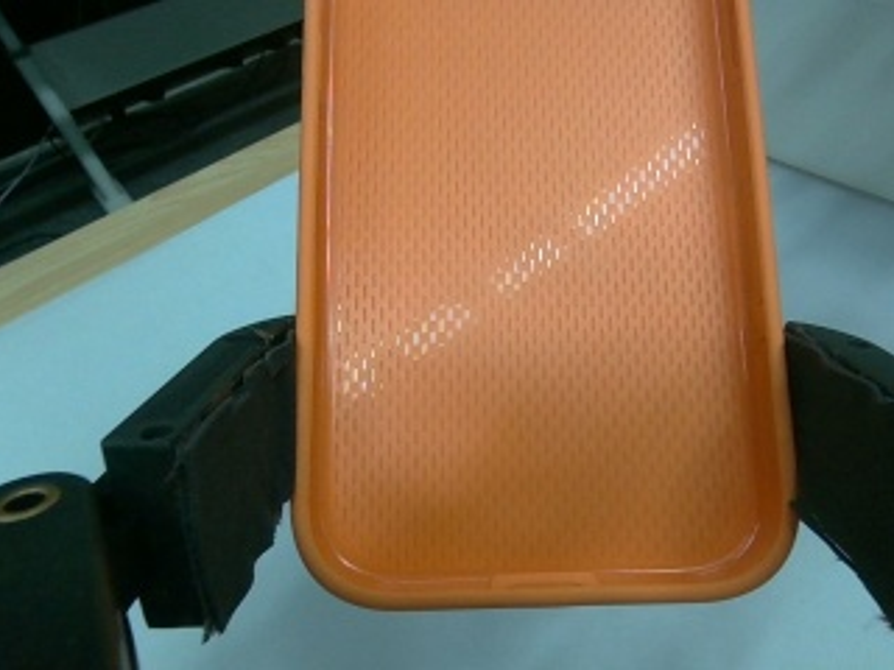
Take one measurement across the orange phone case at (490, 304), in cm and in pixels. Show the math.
Real size: about 7.1 cm
Opposite edges: (300, 304), (775, 304)
Size in the image = 775 - 300 = 475 px
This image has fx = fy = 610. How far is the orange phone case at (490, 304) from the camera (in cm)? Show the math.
Distance from the camera = focal length * real size / size in the image = 610 * 7.1 / 475 = 9.1 cm
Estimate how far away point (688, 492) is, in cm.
8.9
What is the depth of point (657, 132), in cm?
9.9
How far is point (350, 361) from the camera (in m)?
0.094
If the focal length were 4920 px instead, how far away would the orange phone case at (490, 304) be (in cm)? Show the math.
Distance from the camera = focal length * real size / size in the image = 4920 * 7.1 / 475 = 73.5 cm
